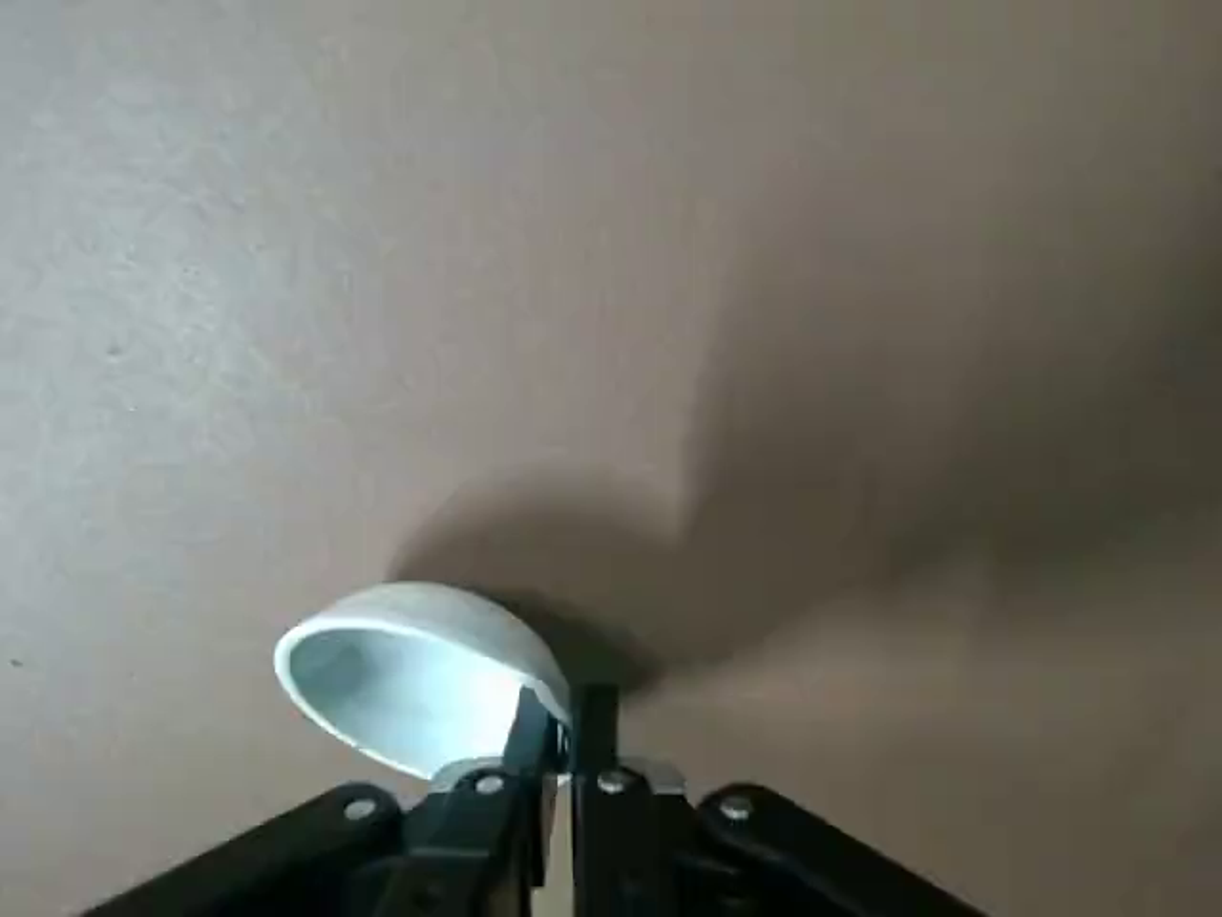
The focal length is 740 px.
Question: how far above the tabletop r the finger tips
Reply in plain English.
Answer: The drop is 1.5 centimeters.

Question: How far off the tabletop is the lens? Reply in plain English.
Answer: The camera is at 12.0 centimeters.

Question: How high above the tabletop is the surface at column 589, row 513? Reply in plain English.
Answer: It's 0.0 centimeters up.

